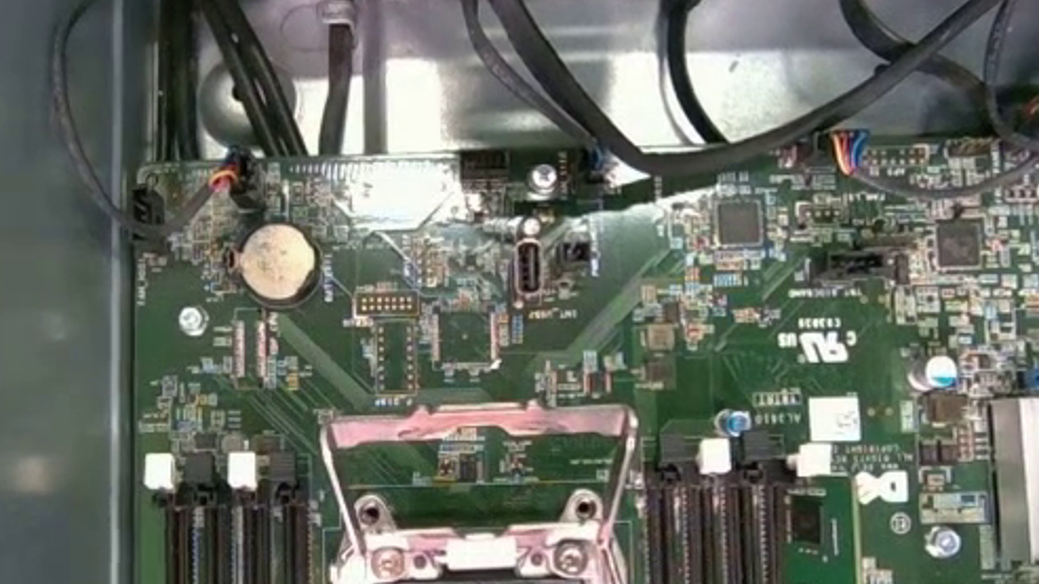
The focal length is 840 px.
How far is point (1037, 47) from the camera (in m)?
0.232
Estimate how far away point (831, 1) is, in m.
0.240
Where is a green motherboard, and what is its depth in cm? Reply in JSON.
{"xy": [424, 372], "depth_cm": 22.2}
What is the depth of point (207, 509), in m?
0.214
